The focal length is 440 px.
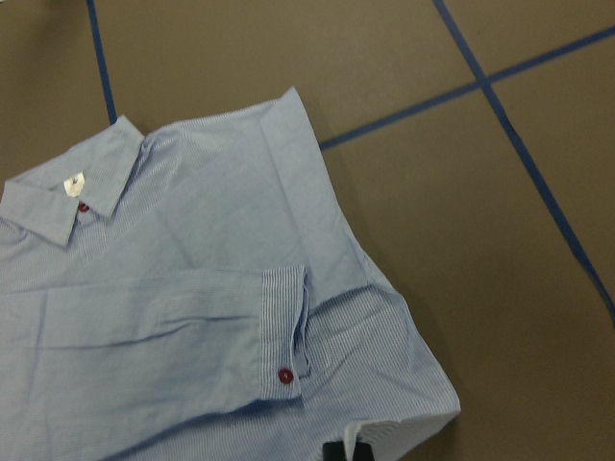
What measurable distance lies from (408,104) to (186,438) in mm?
350

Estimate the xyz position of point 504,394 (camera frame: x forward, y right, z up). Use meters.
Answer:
(0.335, 0.148, -0.125)

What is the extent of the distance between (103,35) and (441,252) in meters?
0.467

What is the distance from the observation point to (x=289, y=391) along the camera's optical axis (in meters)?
0.333

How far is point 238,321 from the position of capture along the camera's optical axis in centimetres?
36.3

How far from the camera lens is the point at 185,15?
20.34 inches

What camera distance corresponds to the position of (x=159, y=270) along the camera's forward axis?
39.9 centimetres

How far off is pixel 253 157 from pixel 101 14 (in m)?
0.303

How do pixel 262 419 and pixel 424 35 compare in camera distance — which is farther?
pixel 424 35

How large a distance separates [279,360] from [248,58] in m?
0.321

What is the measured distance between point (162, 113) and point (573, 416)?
18.35 inches

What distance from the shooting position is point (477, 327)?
1.152 ft

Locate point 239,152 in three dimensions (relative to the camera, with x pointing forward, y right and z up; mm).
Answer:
(432, -67, 75)

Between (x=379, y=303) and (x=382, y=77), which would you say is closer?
(x=379, y=303)

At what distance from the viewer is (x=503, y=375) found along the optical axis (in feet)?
1.111

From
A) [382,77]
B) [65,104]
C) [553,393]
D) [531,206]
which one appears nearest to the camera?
[553,393]

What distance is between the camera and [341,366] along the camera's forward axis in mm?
340

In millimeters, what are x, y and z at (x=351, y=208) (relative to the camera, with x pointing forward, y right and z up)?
(399, 38, 18)

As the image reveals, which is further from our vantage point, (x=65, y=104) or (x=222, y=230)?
(x=65, y=104)

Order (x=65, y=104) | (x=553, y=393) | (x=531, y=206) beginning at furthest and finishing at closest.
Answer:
(x=65, y=104), (x=531, y=206), (x=553, y=393)

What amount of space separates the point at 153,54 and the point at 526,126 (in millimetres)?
404

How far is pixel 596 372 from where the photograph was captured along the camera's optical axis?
1.084ft

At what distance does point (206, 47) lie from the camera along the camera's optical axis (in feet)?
1.630
